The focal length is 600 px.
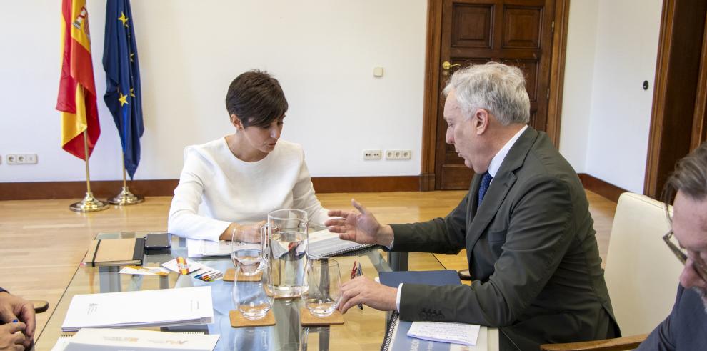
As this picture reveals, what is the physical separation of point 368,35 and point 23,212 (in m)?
3.07

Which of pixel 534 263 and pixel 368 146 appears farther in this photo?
pixel 368 146

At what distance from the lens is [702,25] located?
173 inches

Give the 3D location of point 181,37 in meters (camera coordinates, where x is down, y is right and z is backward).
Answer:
(-1.12, -1.39, -4.86)

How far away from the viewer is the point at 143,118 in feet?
16.1

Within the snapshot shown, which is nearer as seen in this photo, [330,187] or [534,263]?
[534,263]

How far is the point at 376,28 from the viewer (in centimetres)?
514

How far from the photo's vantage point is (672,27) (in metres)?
4.32

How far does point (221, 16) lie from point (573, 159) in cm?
341

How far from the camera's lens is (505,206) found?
5.05ft

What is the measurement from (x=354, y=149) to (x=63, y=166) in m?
2.43

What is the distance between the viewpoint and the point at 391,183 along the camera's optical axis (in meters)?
5.44

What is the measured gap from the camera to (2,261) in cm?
350

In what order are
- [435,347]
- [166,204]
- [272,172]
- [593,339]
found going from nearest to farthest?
[435,347]
[593,339]
[272,172]
[166,204]

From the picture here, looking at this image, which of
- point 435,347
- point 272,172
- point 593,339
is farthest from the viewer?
point 272,172

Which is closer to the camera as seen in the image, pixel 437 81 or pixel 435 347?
pixel 435 347

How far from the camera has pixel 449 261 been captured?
361cm

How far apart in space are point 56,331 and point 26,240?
3.03 meters

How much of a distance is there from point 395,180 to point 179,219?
11.8ft

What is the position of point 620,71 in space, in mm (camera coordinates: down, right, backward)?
(-868, 2241, -5031)

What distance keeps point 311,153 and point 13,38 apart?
8.18 ft

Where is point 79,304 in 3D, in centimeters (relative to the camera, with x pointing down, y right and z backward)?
(30, -64, -139)

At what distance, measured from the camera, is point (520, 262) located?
1.40 meters
